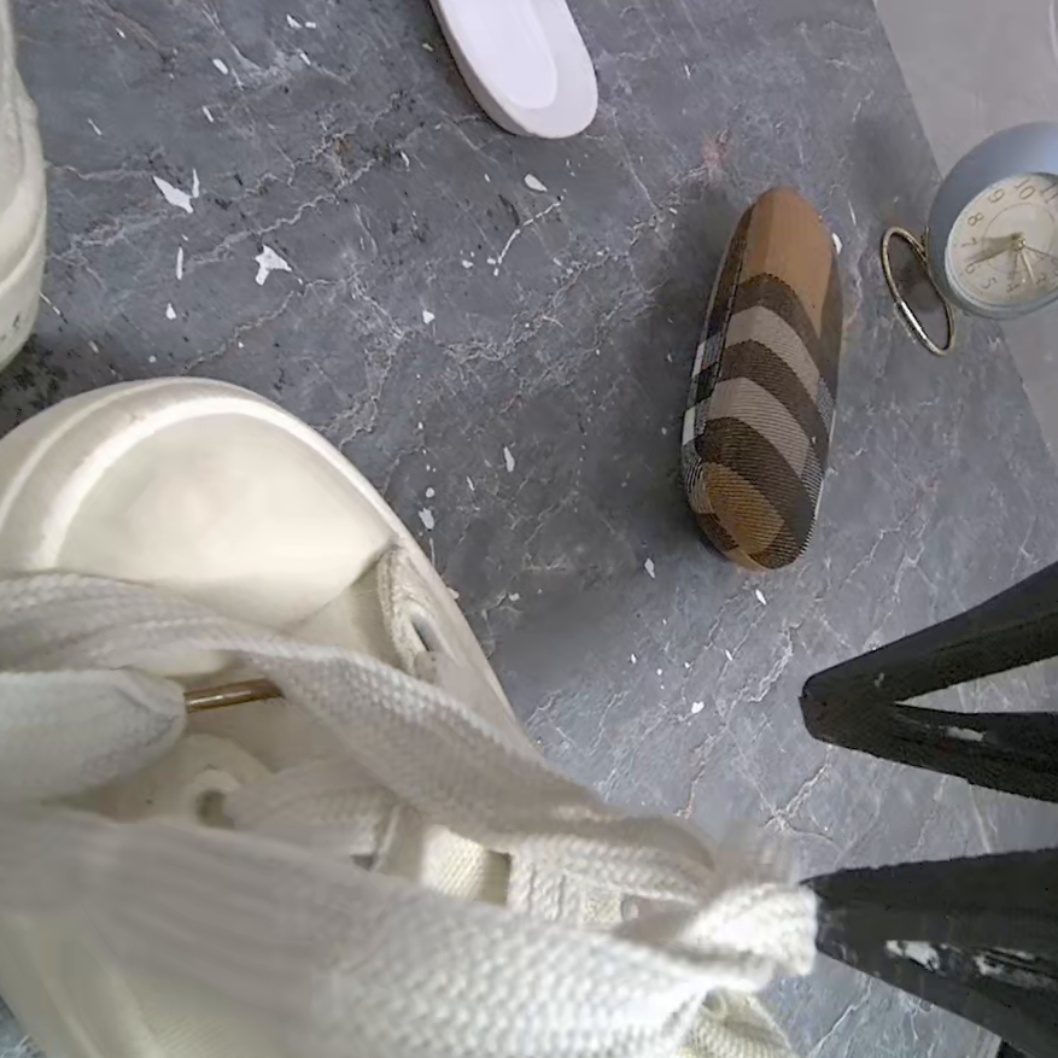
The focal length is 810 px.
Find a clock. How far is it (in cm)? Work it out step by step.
Pixel: (1028, 199)
Opposite edges: (957, 163), (1051, 303)
Apparent size = √((1051 - 957)² + (303 - 163)²) = 169 px
True size ≈ 8.5 cm
Distance from the camera = focal length · true size / apparent size = 810 · 8.5 / 169 = 40.7 cm
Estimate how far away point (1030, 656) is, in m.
0.137
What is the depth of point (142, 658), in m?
0.117
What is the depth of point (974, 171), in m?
0.417
